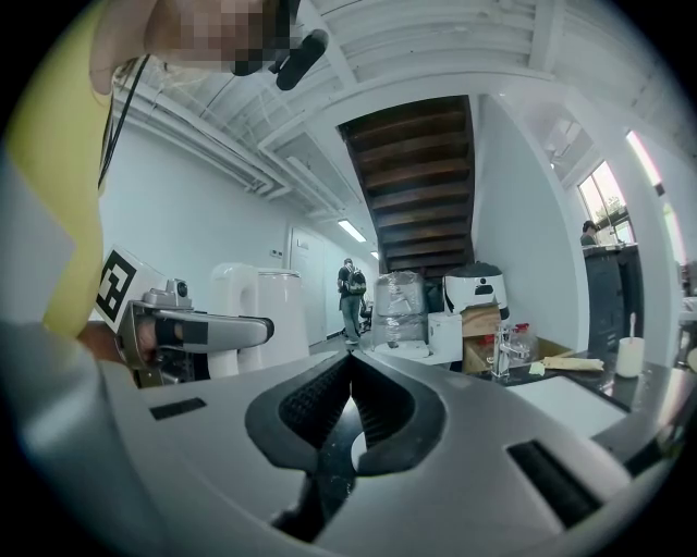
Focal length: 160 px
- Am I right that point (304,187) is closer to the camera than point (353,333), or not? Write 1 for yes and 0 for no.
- 1
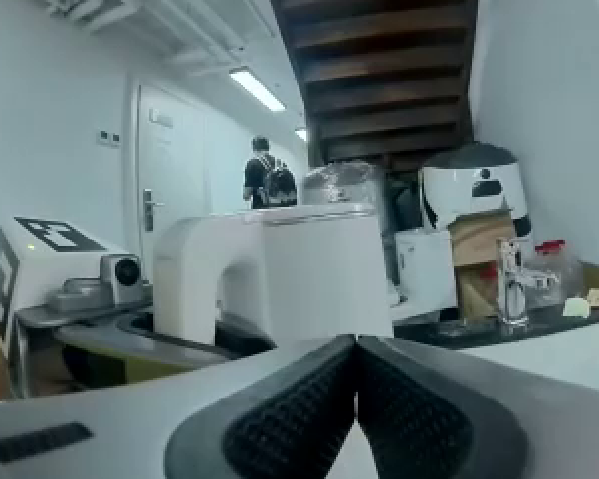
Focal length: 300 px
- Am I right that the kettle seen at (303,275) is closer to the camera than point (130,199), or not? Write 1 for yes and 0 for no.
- 1
